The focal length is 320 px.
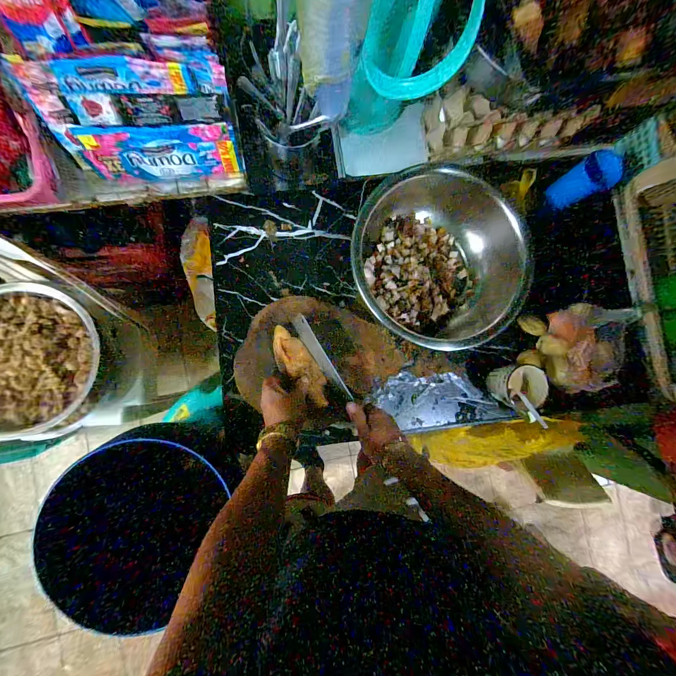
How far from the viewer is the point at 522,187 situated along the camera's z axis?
644mm

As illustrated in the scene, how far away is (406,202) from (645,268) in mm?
519

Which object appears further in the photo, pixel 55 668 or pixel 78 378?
pixel 55 668

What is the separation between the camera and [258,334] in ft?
2.031

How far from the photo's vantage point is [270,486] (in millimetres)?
430

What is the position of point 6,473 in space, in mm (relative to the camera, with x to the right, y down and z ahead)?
(-1201, 491, 1143)

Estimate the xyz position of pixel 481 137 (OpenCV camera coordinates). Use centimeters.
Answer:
(27.0, -37.9, 59.6)

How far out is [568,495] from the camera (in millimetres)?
963

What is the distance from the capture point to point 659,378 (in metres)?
0.653

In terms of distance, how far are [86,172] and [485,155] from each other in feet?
2.387

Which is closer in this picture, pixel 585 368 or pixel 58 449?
pixel 585 368

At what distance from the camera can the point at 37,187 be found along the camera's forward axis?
54.4 centimetres

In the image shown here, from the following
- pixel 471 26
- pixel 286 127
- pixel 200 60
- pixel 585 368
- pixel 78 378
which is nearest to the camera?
pixel 471 26

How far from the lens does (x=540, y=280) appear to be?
68.4 centimetres

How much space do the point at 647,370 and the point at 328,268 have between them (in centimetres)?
71.8

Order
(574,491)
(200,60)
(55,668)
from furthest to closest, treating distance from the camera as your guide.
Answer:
(55,668), (574,491), (200,60)

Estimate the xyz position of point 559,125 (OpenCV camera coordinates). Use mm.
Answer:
(423, -406, 604)

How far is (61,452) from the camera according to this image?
1192mm

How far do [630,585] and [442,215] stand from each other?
191.0cm

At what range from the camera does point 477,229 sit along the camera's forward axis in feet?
2.226

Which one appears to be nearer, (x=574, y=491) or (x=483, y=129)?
(x=483, y=129)

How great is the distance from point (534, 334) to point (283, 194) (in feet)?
2.066

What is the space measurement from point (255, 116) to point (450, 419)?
70.0cm
